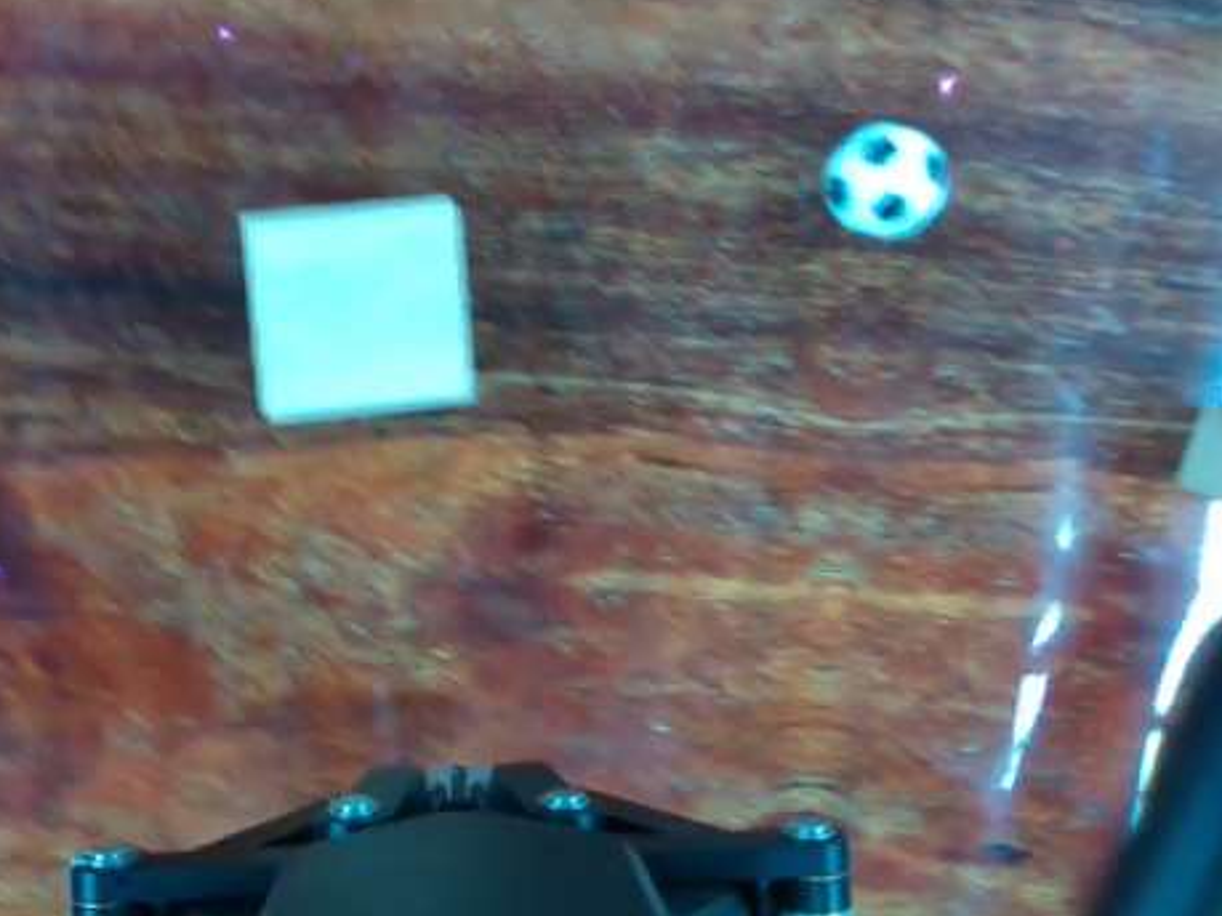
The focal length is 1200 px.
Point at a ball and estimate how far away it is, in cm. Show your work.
Pixel: (887, 169)
Edge pixels: (886, 123), (886, 238)
Span in pixels = 238 - 123 = 115 px
Real span: about 3.6 cm
Depth = focal length * real span / span in pixels = 1200 * 3.6 / 115 = 37.6 cm
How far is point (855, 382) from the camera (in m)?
0.42
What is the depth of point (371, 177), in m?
0.40
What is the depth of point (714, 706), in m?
0.43
